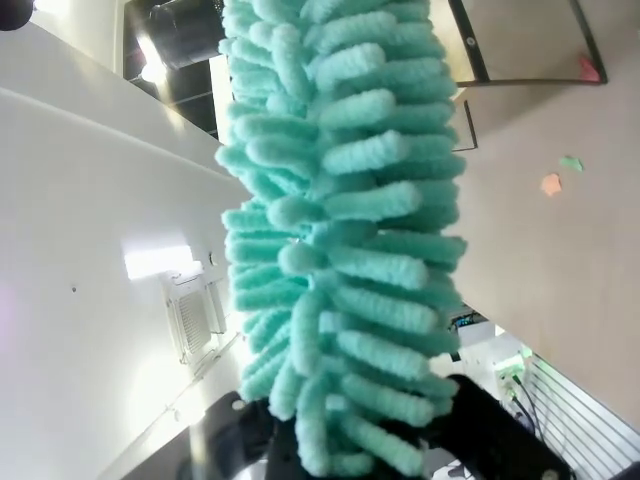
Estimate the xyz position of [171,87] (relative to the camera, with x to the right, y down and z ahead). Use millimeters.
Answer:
(-2402, -2578, 5049)

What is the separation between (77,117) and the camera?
1773mm

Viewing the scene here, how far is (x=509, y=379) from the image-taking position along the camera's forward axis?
31.58 inches

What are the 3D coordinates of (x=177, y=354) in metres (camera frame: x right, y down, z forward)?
(-1.137, 0.850, 2.616)

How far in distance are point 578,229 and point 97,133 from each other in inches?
100.97

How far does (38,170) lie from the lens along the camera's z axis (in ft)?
4.792

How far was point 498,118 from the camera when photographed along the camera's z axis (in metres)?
0.520

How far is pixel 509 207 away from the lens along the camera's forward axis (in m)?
0.553

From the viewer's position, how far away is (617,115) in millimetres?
247

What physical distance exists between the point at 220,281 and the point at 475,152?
3.534 m

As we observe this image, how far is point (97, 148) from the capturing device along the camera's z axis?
2.010 meters

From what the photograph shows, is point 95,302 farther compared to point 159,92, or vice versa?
point 159,92

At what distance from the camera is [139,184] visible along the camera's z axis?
2509 millimetres

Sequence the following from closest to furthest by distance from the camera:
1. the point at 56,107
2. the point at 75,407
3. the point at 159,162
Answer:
the point at 75,407 → the point at 56,107 → the point at 159,162

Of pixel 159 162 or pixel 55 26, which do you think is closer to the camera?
pixel 159 162

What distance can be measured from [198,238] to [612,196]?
3.529 meters

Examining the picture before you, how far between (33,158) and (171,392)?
6.131 feet

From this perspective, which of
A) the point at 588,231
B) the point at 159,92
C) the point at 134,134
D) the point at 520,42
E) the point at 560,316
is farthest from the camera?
the point at 159,92

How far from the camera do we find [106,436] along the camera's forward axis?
1573 mm

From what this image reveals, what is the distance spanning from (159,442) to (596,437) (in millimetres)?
2475

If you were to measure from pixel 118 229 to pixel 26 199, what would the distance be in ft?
2.725

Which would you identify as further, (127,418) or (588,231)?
(127,418)

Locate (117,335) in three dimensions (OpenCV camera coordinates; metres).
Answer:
(-1.271, 0.551, 1.955)
